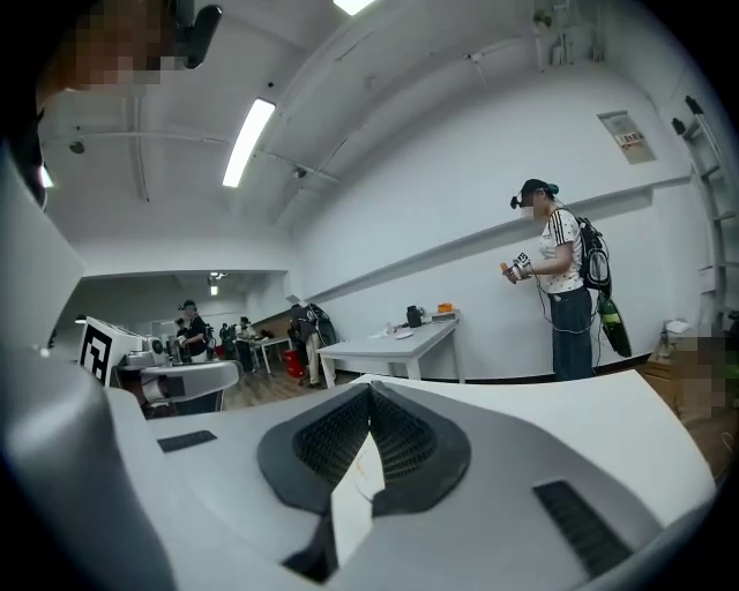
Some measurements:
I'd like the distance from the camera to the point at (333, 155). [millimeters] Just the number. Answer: 2007
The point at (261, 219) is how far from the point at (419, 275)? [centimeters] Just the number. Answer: 336.3
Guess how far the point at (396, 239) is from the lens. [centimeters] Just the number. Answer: 202.9
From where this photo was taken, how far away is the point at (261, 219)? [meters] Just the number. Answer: 3.131
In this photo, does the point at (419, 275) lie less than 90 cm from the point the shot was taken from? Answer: No
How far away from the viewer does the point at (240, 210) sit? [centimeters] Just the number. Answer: 270.9
